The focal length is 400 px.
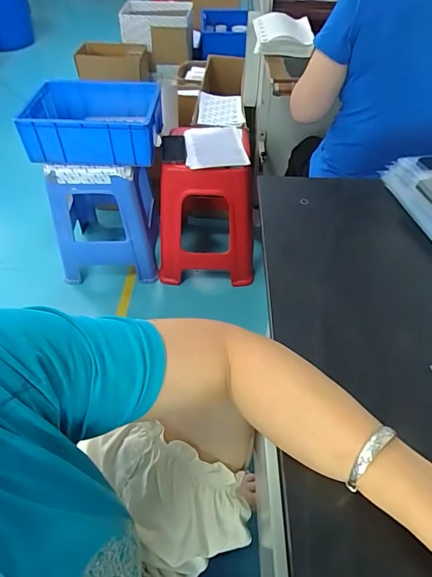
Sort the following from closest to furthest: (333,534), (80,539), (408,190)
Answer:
(80,539) → (333,534) → (408,190)

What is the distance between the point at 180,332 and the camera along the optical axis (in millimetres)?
377

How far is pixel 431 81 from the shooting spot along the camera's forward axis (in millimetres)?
801

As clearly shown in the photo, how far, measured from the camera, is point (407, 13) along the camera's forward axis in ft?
2.452

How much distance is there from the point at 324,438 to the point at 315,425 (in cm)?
1.2

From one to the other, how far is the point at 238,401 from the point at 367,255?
28.7cm

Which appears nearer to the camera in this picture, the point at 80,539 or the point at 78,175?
the point at 80,539

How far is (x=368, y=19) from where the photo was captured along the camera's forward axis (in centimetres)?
75.7

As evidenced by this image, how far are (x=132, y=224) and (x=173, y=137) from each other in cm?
32.4

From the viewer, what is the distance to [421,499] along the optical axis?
0.298m

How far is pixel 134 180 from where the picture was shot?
131.3 cm

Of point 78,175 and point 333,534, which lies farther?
point 78,175

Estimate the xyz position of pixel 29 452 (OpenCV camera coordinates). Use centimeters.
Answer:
(-12.2, 10.8, 26.6)

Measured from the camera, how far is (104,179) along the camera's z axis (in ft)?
4.099

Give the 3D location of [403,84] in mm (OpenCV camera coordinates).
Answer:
(380, -412, 818)

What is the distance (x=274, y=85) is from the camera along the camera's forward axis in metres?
1.064

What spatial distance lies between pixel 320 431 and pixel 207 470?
0.195 meters

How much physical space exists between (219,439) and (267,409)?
149mm

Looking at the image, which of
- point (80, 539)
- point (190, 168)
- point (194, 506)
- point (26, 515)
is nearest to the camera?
point (26, 515)

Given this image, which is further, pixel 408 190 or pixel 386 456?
pixel 408 190

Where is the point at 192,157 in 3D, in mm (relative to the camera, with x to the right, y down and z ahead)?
(-71, -393, 1217)

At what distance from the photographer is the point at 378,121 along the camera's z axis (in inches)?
33.51

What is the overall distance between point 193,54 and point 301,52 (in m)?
1.541
